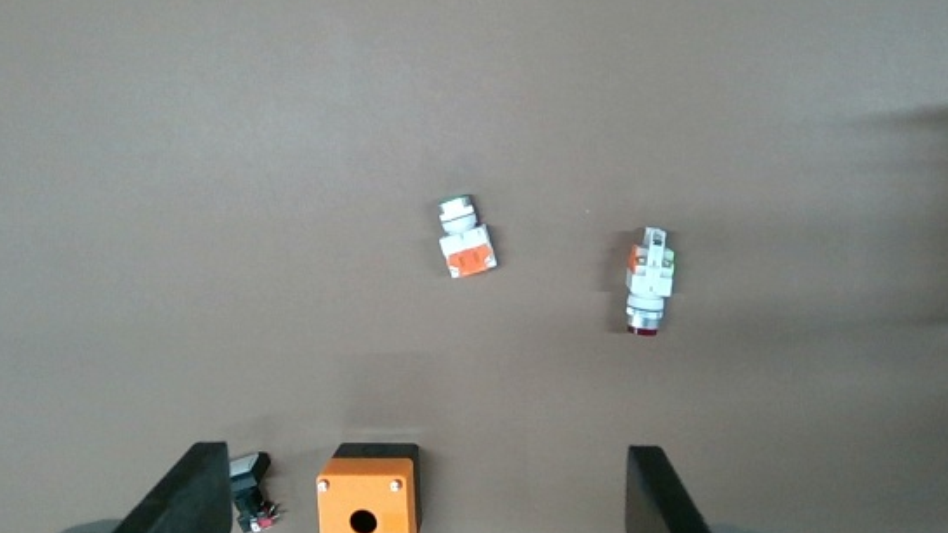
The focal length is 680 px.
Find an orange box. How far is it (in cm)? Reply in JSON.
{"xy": [370, 509], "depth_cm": 52.4}
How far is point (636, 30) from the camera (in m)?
0.532
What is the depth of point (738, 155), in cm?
53.5
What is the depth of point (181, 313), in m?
0.584
